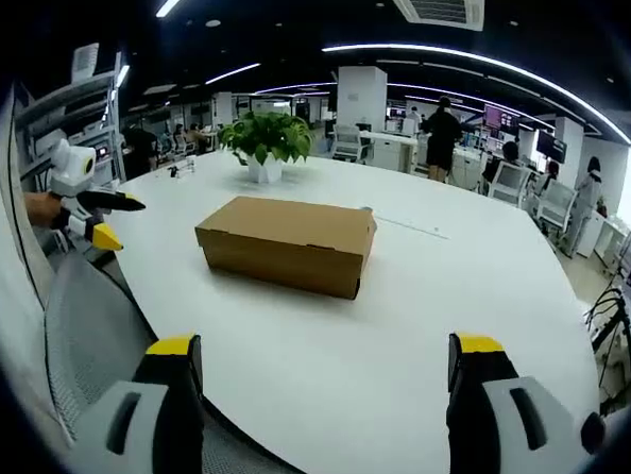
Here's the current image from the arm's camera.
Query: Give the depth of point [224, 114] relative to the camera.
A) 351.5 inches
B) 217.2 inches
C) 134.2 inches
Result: B
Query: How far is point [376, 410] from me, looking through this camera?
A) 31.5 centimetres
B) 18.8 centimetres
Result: B
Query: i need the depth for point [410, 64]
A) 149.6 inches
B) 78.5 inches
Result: A
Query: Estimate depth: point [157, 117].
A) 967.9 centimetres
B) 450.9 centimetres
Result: B
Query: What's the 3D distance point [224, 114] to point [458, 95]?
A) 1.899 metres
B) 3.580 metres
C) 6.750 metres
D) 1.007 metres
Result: C
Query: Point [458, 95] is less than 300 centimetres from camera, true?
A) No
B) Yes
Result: A
